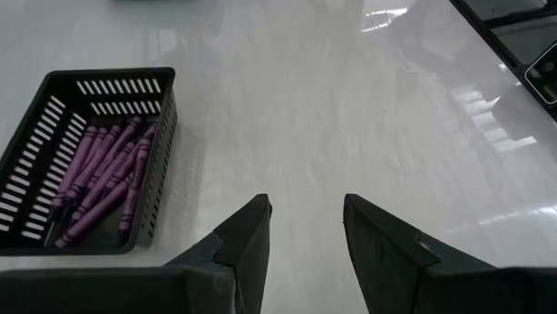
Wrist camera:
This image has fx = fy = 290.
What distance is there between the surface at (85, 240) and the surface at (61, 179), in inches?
2.5 inches

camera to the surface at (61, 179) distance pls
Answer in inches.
10.0 inches

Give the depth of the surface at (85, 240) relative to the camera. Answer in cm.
23.2 centimeters

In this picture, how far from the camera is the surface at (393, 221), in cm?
8.1 centimeters

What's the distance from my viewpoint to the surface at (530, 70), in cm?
29.1 centimeters

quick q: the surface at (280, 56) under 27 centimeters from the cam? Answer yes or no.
No

